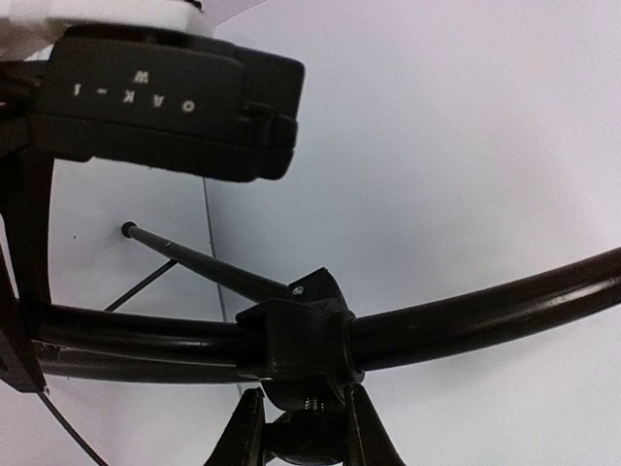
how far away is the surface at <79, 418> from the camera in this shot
22.8 centimetres from the camera.
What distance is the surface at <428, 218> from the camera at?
Estimated at 44.1 centimetres.
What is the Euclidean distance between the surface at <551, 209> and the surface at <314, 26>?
Roughly 50.5 centimetres.
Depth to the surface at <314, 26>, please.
Depth: 53.9 centimetres.
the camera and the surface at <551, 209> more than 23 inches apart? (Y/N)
N
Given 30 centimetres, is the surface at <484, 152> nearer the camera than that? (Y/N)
N
